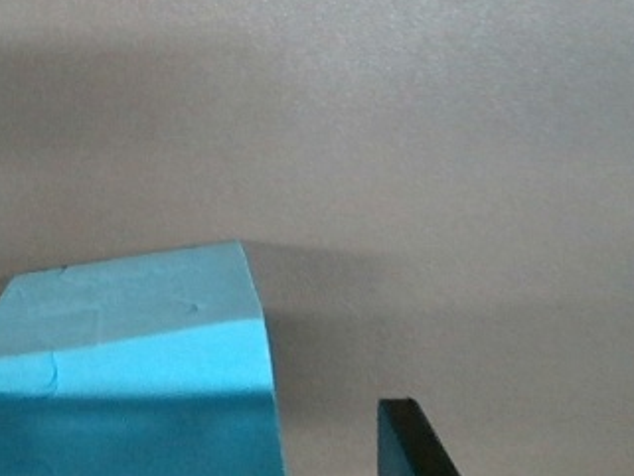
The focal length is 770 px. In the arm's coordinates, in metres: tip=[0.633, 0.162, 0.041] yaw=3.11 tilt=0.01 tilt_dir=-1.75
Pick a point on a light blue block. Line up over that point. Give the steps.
Light blue block: at (115, 378)
Going straight down, the gripper lands at: (155, 411)
Offset right in the image: about -0.006 m
Offset up in the image: about 0.014 m
Image right, in the arm's axes = (cos(yaw), sin(yaw)) = (cos(3.11), sin(3.11)) = (-1.000, 0.032)
Image up, in the arm's axes = (-sin(yaw), cos(yaw)) = (-0.032, -1.000)
Move = offset right * image right + offset up * image up = -0.006 * (-1.000, 0.032) + 0.014 * (-0.032, -1.000) = (0.006, -0.014) m
Goal = tip + move = (0.633, 0.162) + (0.006, -0.014) = (0.639, 0.148) m
Distance to move = sqrt(0.006^2 + (-0.014)^2) = 0.015 m
Lined up before moving (within 0.02 m)? 0.015 < 0.02, so yes
